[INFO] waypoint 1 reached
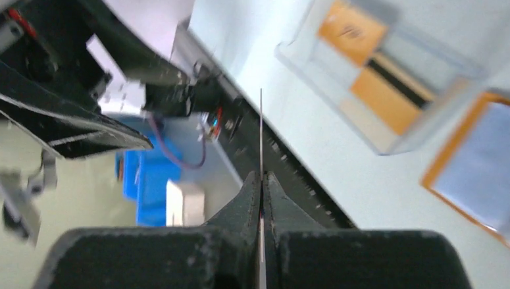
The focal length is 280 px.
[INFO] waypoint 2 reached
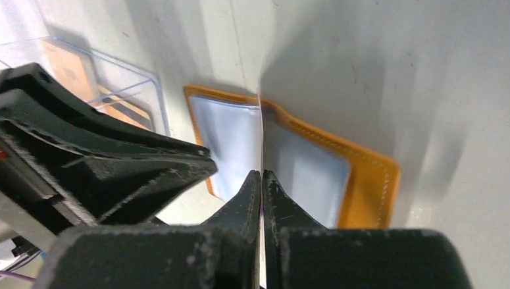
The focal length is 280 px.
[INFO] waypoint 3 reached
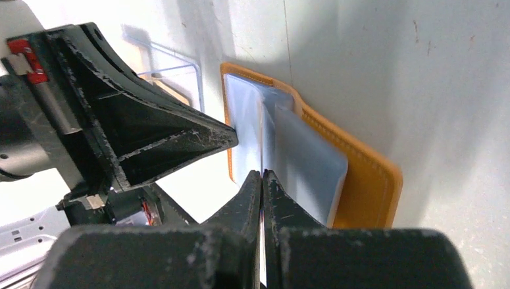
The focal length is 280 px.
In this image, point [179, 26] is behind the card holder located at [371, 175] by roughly 4.3 in.
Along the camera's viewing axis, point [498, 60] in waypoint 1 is 9.0 in out.
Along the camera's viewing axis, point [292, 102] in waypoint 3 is 6.2 in out.
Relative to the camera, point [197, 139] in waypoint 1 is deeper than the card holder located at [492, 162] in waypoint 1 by 18.5 in.
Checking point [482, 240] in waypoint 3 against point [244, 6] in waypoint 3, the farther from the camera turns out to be point [244, 6] in waypoint 3.
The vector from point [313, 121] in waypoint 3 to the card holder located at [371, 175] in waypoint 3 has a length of 1.6 in.
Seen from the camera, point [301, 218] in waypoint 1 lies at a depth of 3.2 in.
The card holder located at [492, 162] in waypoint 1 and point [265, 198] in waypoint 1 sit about 9.2 in from each other.
